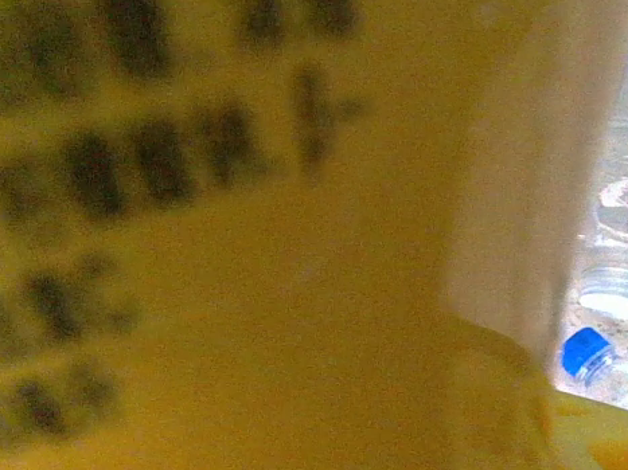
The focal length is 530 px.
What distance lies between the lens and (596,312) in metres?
0.336

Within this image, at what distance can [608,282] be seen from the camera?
0.287m

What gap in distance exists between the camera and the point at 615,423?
6.9cm

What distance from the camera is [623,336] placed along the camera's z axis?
32.3 centimetres

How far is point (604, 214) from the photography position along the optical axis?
28.1 centimetres

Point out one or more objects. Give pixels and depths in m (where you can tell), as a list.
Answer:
- blue cap (585,352): 0.295 m
- yellow label (201,219)
